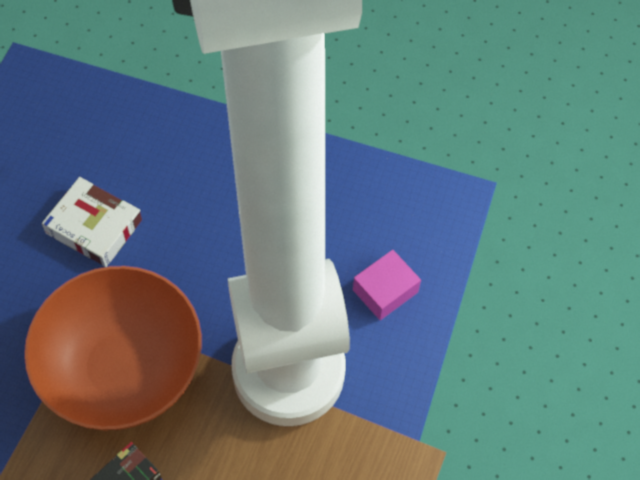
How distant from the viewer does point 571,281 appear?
224.8 cm

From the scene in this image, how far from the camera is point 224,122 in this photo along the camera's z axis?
1.339 m

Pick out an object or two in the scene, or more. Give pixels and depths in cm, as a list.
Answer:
- bowl (113, 348): 119.1 cm

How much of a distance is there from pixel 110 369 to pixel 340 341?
0.299 m

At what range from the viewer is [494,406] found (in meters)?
2.117

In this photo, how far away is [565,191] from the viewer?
234.9 cm

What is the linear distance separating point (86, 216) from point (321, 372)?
1.087 ft

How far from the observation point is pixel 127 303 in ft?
3.943

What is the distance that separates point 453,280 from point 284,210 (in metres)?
0.444

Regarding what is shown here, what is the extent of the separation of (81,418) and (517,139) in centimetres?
151.4

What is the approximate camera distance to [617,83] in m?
2.487

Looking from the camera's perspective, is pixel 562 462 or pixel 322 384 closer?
pixel 322 384

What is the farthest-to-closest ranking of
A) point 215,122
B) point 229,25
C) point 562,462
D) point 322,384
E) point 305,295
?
point 562,462 > point 215,122 > point 322,384 > point 305,295 > point 229,25

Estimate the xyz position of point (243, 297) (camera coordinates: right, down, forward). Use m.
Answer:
(-0.071, 0.053, 1.006)

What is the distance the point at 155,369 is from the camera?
1181mm

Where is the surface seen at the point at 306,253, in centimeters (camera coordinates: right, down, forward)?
(-1.1, 1.1, 90.6)

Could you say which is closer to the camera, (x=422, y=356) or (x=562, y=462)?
(x=422, y=356)

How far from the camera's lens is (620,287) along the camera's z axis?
2.244m
